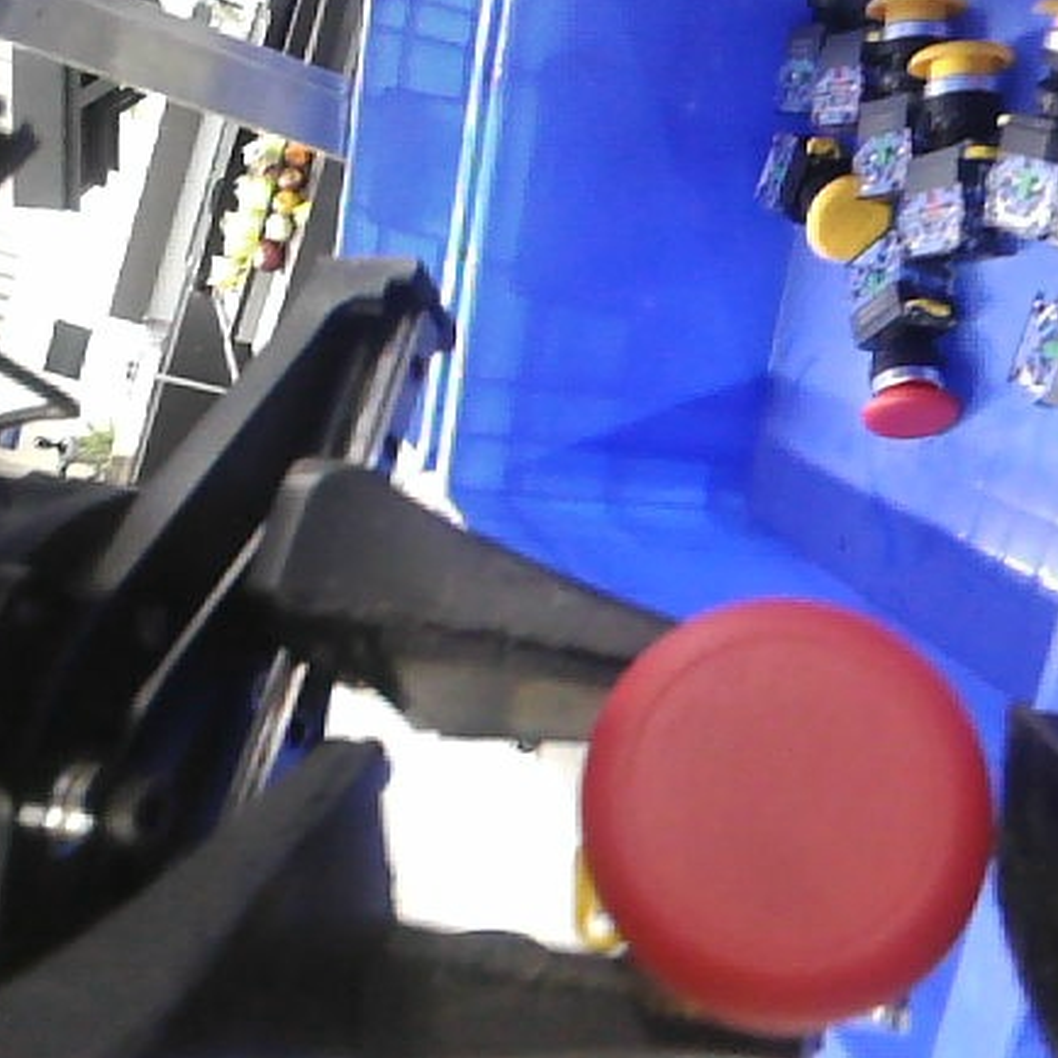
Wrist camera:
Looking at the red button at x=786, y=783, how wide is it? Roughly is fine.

That'd be about 3 centimetres.

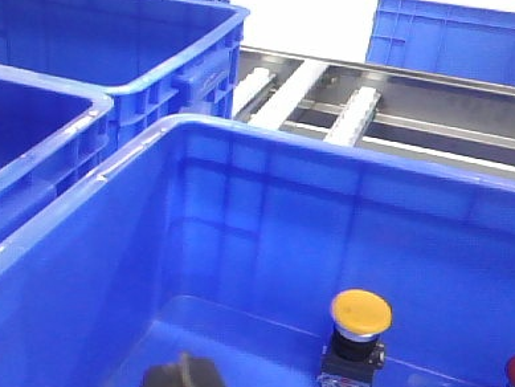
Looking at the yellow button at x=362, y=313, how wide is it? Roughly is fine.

That'd be about 4 centimetres.

